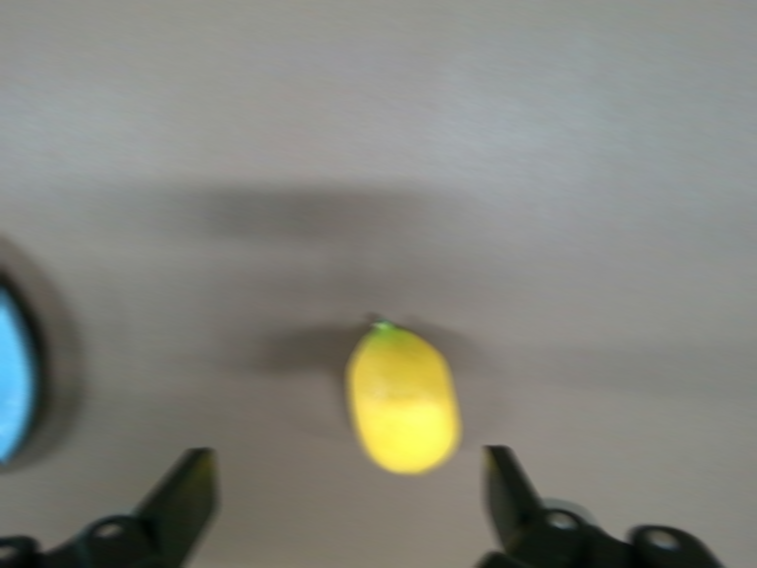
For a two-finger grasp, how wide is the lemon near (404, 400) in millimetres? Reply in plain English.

The lemon near (404, 400) has a width of 57 millimetres.

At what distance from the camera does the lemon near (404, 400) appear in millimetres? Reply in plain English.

The z-distance from the camera to the lemon near (404, 400) is 242 millimetres.

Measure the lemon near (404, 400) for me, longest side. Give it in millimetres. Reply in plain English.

Taking its longest dimension, the lemon near (404, 400) measures about 88 millimetres.

